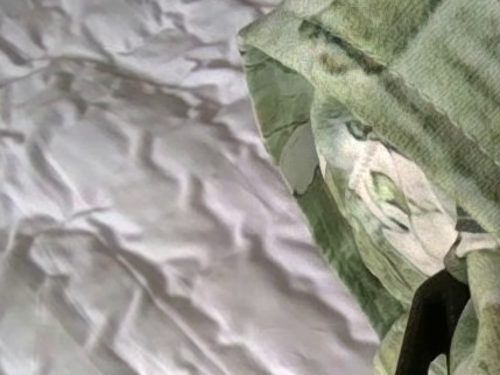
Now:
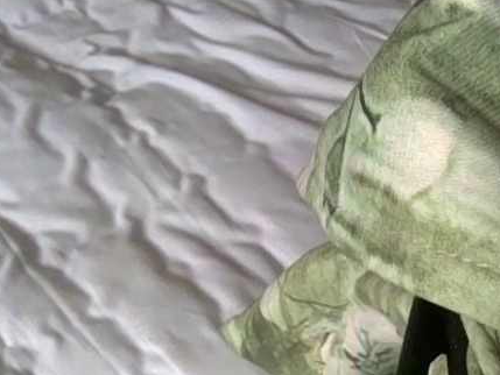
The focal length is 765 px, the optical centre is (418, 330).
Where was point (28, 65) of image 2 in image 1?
[136, 92]
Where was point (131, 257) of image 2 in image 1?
[253, 278]
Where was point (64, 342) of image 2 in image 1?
[198, 374]
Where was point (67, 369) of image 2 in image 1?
out of view
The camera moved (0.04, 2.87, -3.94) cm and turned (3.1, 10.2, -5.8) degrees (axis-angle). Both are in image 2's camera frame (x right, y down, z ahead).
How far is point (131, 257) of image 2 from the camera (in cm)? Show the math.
Match in image 1: (253, 278)
Lens distortion: small
Without the rotation = (253, 278) rotated by (-3.1, -10.2, 5.8) degrees = (109, 293)
Shift in y = 293 - 257 = 36 px
Pixels from centre = 293 - 330 = -37 px
Depth = (focal length * move down - pixels from centre * move ahead) / shift = (765 * 2.87 - (-37) * (-3.94)) / 36 = (2195.55 - 145.78) / 36 = 2049.77 / 36 = 56.9 cm
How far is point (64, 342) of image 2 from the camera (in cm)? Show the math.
Match in image 1: (198, 374)
Lens distortion: small
Without the rotation = (198, 374) rotated by (-3.1, -10.2, 5.8) degrees = (34, 389)
Shift in y = 389 - 342 = 47 px
Pixels from centre = 389 - 330 = 59 px
Depth = (focal length * move down - pixels from centre * move ahead) / shift = (765 * 2.87 - 59 * (-3.94)) / 47 = (2195.55 - (-232.46)) / 47 = 2428.01 / 47 = 51.7 cm
